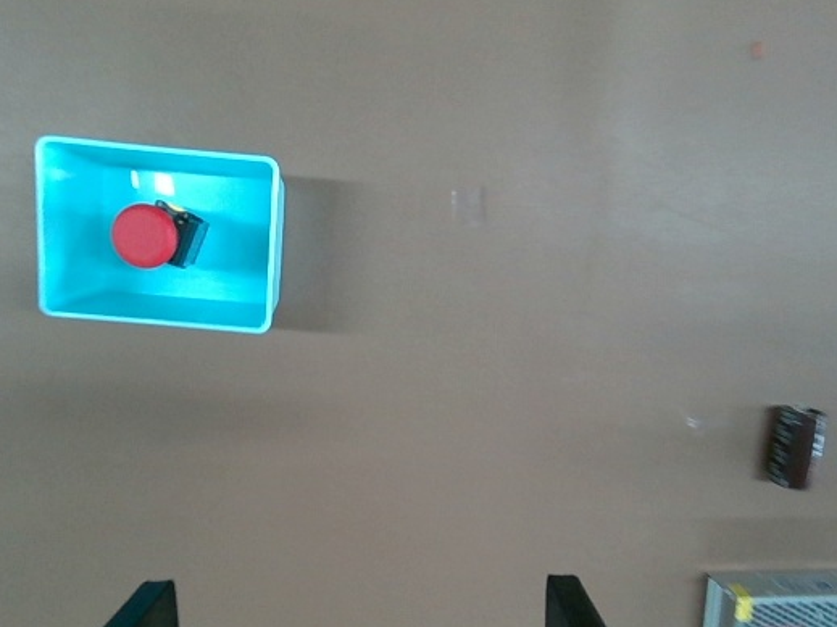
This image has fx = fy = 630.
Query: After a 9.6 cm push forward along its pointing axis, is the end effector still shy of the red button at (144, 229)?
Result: yes
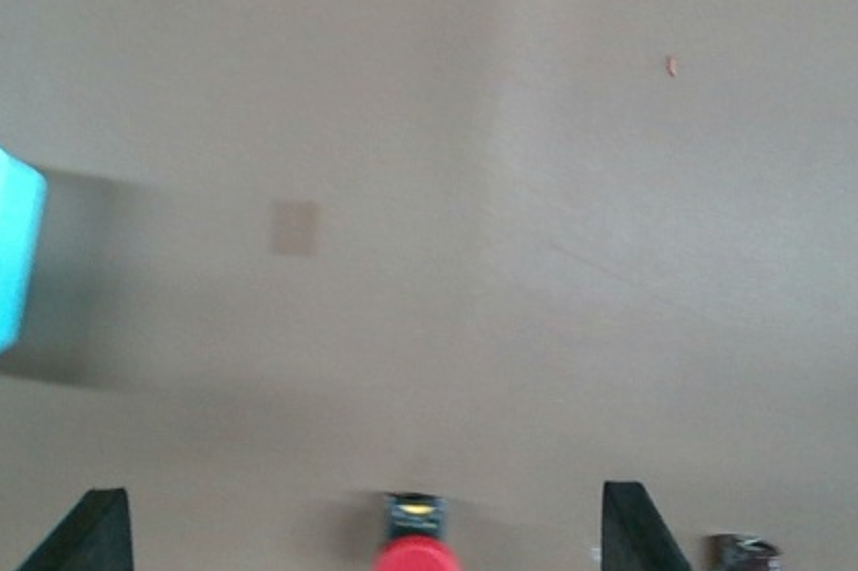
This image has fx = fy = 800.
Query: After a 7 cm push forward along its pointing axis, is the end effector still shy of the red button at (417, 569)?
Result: yes
